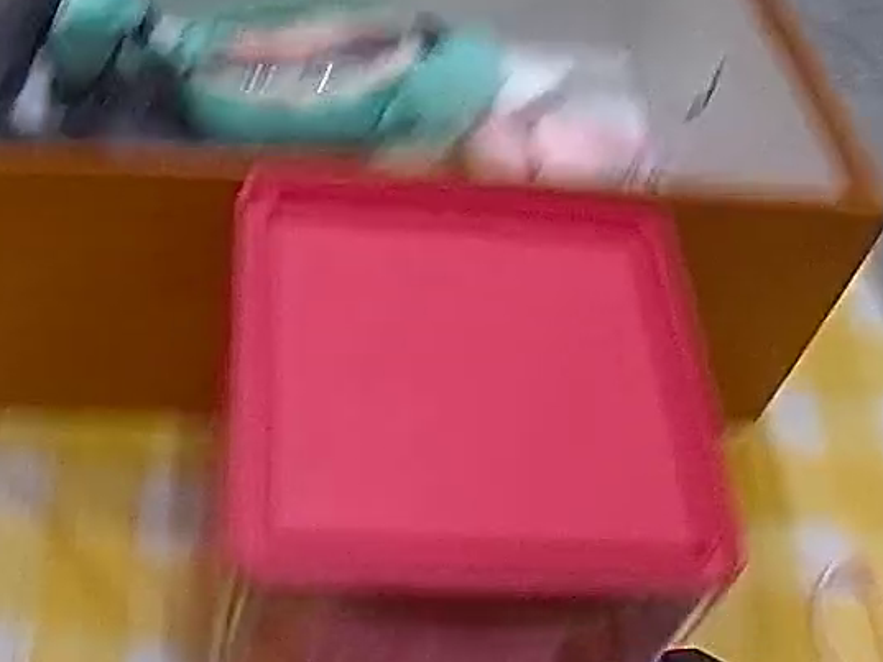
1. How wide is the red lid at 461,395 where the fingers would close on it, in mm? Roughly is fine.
~113 millimetres
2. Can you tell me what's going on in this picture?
A blurry close view shows a container with a pinkish-red lid in front of an orange-brown box holding teal, pink and dark items, on a yellow and white checked surface.
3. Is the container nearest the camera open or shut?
Shut, with its lid on
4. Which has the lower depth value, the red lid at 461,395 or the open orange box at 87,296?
the red lid
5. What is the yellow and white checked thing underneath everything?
It looks like a checked cloth covering the surface.
